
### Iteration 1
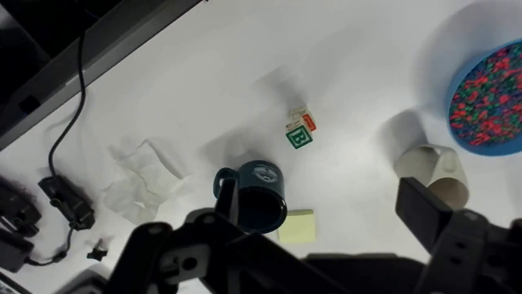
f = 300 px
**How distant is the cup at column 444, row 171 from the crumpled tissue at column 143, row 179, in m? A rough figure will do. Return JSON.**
{"result_m": 0.53}


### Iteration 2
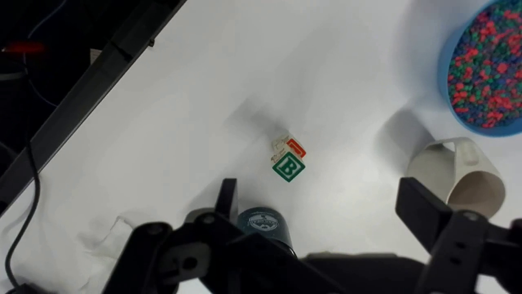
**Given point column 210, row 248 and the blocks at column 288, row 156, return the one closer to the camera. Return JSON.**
{"result": "point column 210, row 248"}

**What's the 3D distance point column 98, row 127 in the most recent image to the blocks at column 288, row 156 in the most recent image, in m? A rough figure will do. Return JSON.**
{"result_m": 0.27}

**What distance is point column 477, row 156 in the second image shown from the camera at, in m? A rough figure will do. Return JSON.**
{"result_m": 0.36}

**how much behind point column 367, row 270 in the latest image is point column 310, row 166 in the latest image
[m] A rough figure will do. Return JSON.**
{"result_m": 0.37}

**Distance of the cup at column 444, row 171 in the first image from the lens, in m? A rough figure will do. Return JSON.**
{"result_m": 0.43}

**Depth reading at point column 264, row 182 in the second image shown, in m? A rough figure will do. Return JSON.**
{"result_m": 0.47}

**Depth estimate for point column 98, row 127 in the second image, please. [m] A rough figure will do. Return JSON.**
{"result_m": 0.42}

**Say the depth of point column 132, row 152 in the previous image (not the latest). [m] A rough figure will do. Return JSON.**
{"result_m": 0.57}

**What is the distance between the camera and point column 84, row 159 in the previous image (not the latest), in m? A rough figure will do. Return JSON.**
{"result_m": 0.59}

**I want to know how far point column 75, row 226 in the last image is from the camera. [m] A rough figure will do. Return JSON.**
{"result_m": 0.48}

